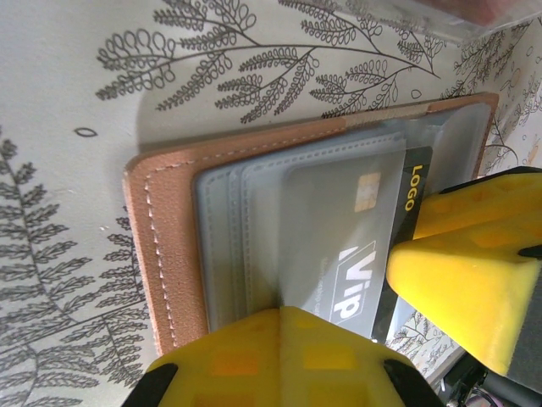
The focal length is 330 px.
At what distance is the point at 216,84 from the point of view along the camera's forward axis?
67 mm

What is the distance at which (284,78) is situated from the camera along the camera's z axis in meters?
0.077

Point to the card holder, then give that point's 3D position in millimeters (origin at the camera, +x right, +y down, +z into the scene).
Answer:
(170, 246), at (-22, 9, 69)

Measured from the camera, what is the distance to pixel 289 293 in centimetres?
9.4

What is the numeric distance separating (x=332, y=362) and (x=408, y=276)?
1.97 inches

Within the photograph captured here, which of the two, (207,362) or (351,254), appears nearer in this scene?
(207,362)

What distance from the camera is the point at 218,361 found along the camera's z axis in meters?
0.065

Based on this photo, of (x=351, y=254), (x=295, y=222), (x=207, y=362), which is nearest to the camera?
(x=207, y=362)

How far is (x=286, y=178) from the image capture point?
0.079m

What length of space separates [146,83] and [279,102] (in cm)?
3.1

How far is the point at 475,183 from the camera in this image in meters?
0.128

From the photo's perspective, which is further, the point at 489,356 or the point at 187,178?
the point at 489,356

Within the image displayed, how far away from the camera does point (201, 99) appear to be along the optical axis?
6.7 cm

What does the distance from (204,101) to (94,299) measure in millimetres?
47

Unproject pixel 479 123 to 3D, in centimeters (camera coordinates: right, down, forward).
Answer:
(9.1, -3.6, 14.5)

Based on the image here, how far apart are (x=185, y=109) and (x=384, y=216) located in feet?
0.240

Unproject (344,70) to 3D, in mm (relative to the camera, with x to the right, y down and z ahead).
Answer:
(19, -36, 88)

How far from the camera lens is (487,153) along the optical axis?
0.567ft
